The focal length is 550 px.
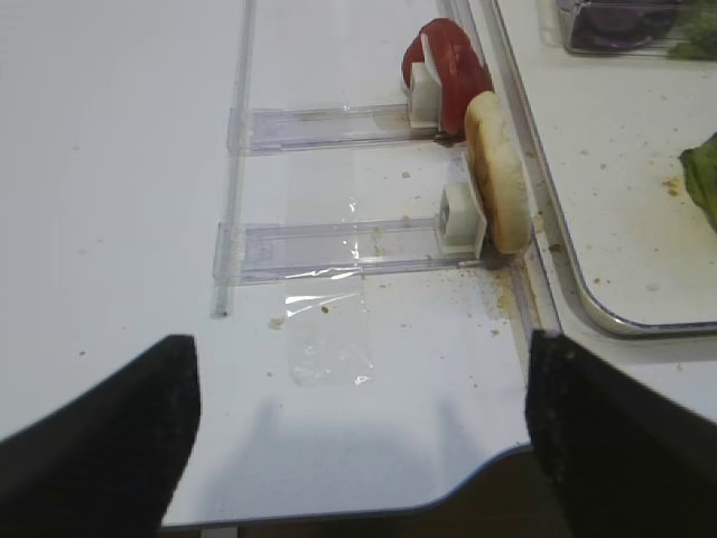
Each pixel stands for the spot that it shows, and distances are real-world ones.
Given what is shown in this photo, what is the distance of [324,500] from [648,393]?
19.9 centimetres

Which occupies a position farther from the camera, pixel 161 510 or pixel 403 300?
pixel 403 300

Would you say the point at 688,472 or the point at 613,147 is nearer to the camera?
the point at 688,472

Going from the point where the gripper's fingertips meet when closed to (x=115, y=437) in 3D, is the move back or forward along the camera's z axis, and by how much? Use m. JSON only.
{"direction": "back", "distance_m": 0.036}

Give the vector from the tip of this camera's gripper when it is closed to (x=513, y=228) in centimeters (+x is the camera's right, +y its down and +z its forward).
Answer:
(7.3, -3.5, 14.4)

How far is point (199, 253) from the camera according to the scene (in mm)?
329

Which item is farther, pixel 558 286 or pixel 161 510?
pixel 558 286

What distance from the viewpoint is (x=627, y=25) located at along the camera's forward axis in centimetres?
40.7

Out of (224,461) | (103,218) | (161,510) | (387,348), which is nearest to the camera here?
(161,510)

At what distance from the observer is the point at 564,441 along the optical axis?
103mm

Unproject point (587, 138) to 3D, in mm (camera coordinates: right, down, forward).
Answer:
(152, -70, 368)

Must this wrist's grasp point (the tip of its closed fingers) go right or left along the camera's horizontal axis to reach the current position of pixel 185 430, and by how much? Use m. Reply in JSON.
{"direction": "left", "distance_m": 0.036}

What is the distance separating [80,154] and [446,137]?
0.819 feet

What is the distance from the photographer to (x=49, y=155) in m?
0.378

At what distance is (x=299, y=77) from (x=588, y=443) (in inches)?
14.49

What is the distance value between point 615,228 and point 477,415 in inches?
5.65

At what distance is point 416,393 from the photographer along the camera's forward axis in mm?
278

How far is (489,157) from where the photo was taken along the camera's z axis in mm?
254

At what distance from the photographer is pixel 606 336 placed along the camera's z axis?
0.293 meters

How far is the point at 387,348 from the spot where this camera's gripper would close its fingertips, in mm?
174

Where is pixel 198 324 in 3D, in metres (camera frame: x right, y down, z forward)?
(-0.089, 0.045, 0.303)

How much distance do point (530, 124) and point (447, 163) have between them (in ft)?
0.212

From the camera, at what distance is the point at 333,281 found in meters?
0.315

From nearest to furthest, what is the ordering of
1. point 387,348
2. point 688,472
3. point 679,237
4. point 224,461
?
1. point 688,472
2. point 224,461
3. point 387,348
4. point 679,237

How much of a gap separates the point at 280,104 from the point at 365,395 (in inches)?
8.77

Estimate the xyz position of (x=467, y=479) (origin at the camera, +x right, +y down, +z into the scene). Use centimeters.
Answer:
(5.0, 10.9, 25.6)

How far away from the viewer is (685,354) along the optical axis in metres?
0.286
